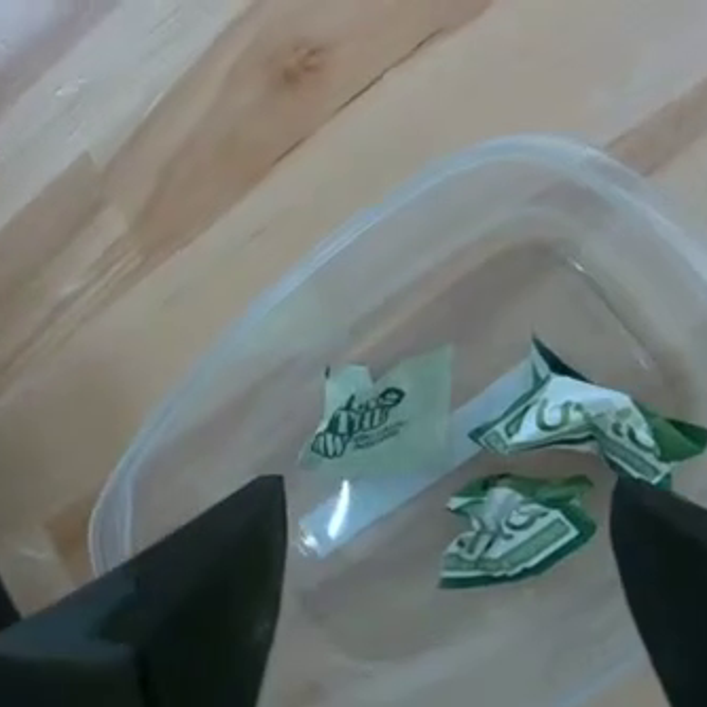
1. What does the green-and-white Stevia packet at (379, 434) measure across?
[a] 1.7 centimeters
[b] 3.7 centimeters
[b]
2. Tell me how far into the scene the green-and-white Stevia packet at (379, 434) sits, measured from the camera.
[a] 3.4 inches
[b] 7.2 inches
[b]
